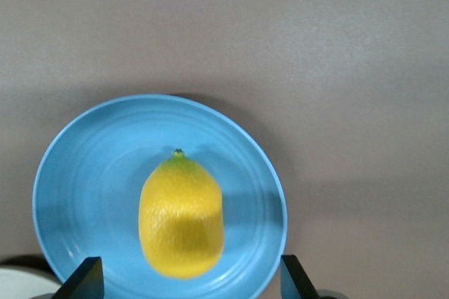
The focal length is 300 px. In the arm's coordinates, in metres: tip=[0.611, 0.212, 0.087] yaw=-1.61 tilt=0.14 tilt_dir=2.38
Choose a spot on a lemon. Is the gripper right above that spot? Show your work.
Lemon: pixel (182, 228)
Spot straight below the gripper: (199, 232)
Error right in the image ~ -0.010 m
Error up in the image ~ 0.003 m
Image right, in the arm's axes = (cos(yaw), sin(yaw)) = (cos(-1.61), sin(-1.61)) = (-0.039, -0.999)
Image up, in the arm's axes = (-sin(yaw), cos(yaw)) = (0.999, -0.039)
Move = error right * image right + error up * image up = -0.010 * (-0.039, -0.999) + 0.003 * (0.999, -0.039) = (0.003, 0.010) m
New position = tip + move = (0.611, 0.212) + (0.003, 0.010) = (0.614, 0.222) m
Length of the move = sqrt(0.003**2 + 0.010**2) = 0.010 m
Lined up (within 0.02 m)? 0.010 < 0.02, so yes
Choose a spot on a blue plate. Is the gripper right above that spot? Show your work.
Blue plate: pixel (97, 164)
Spot straight below the gripper: (199, 232)
Error right in the image ~ -0.090 m
Error up in the image ~ 0.029 m
Image right, in the arm's axes = (cos(yaw), sin(yaw)) = (cos(-1.61), sin(-1.61)) = (-0.039, -0.999)
Image up, in the arm's axes = (-sin(yaw), cos(yaw)) = (0.999, -0.039)
Move = error right * image right + error up * image up = -0.090 * (-0.039, -0.999) + 0.029 * (0.999, -0.039) = (0.032, 0.089) m
New position = tip + move = (0.611, 0.212) + (0.032, 0.089) = (0.643, 0.301) m
Length of the move = sqrt(0.032**2 + 0.089**2) = 0.095 m
Lined up (within 0.02 m)? 0.095 >= 0.02, so no
